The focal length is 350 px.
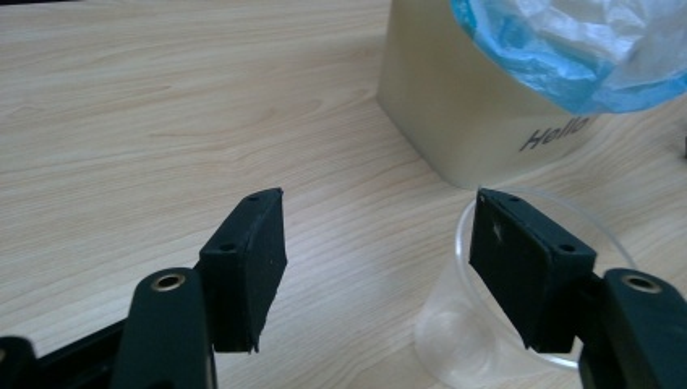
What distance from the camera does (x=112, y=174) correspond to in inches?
9.48

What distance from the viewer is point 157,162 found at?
0.827 feet

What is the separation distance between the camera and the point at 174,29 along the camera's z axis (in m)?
0.36

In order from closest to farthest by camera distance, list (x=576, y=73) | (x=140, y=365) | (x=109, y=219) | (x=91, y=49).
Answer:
(x=140, y=365) → (x=576, y=73) → (x=109, y=219) → (x=91, y=49)

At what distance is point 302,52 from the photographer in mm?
364

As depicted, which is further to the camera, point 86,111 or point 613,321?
point 86,111

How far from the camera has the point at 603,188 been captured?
0.29m

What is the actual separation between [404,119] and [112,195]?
223 mm

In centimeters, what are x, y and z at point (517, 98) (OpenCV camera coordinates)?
(10.3, -5.7, 20.7)

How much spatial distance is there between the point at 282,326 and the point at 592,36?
0.680ft

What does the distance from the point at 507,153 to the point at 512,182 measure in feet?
0.15

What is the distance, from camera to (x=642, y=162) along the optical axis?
321 millimetres

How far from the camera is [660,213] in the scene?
0.930 ft

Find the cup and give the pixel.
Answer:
[454, 341]

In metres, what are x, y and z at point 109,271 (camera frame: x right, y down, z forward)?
(-0.134, 0.044, 0.199)

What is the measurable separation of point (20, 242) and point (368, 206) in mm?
213

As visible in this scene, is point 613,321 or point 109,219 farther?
point 109,219

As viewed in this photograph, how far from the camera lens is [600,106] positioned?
0.615 ft
